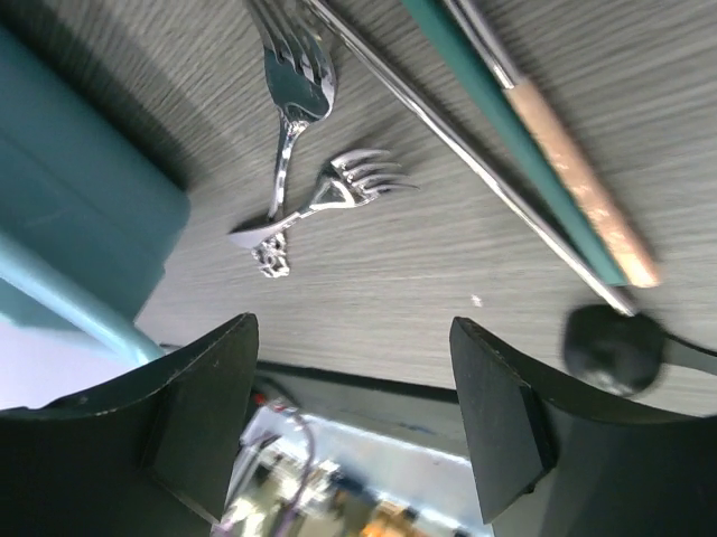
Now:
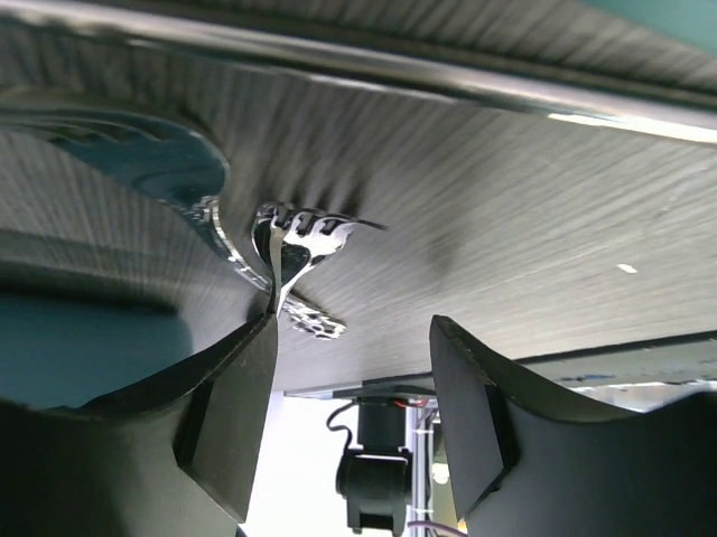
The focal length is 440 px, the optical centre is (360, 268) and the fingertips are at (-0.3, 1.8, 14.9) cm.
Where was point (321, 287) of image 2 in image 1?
[302, 224]
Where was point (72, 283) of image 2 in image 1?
[141, 126]
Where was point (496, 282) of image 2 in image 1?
[405, 276]
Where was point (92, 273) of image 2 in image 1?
[167, 127]
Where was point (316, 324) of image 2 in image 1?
[272, 256]
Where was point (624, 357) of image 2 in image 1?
[448, 410]
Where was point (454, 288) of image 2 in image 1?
[379, 268]
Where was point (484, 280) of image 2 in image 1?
[399, 270]
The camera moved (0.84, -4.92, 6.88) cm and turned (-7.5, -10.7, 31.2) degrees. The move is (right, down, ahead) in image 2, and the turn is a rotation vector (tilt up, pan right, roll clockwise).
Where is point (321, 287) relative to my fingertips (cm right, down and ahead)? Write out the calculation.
In image 1: (302, 224)
Lens distortion: small
With the camera's turn undone = (302, 224) rotated by (7.5, 10.7, -31.2) degrees = (350, 183)
Shift in y = 183 - 287 = -104 px
Pixels from centre = 183 - 268 = -85 px
Depth = (focal length * move down - pixels from centre * move ahead) / shift = (440 * (-4.92) - (-85) * 6.88) / (-104) = (-2164.8 - (-584.8)) / (-104) = -1580 / (-104) = 15.2 cm
Right of the camera = (x - centre x) * depth / focal length = (321 - 360) * 15.2 / 440 = -1.3 cm
Down from the camera = (y - centre y) * depth / focal length = (287 - 268) * 15.2 / 440 = 0.7 cm
From the fingertips = (right, down, depth) - fingertips = (-1.3, 0.7, 15.2) - (-0.3, 1.8, 14.9) = (-1.0, -1.1, 0.3) cm
Between the fingers? maybe
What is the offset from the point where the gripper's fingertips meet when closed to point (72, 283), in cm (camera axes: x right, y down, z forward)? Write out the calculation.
In image 1: (141, 126)
Lens distortion: small
With the camera's turn undone = (141, 126) rotated by (7.5, 10.7, -31.2) degrees = (174, 186)
Shift in x = 174 - 72 = 102 px
Pixels from centre = 174 - 360 = -186 px
Depth = (focal length * move right - pixels from centre * move ahead) / shift = (440 * 0.84 - (-186) * 6.88) / 102 = (369.6 - (-1279.68)) / 102 = 1649.28 / 102 = 16.2 cm
Right of the camera = (x - centre x) * depth / focal length = (72 - 360) * 16.2 / 440 = -10.6 cm
Down from the camera = (y - centre y) * depth / focal length = (283 - 268) * 16.2 / 440 = 0.6 cm
From the fingertips = (right, down, depth) - fingertips = (-10.6, 0.6, 16.2) - (-0.3, 1.8, 14.9) = (-10.3, -1.2, 1.3) cm
Between the fingers? no
